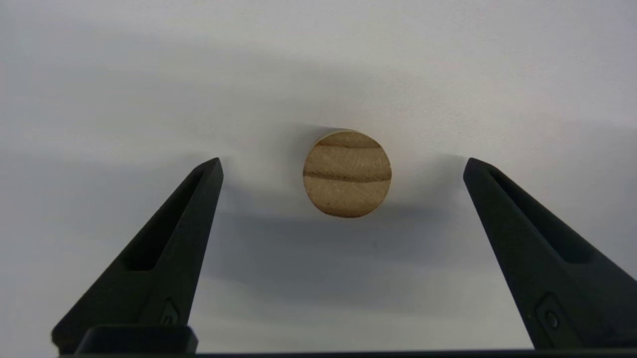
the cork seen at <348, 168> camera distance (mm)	113
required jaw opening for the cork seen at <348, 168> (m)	0.031
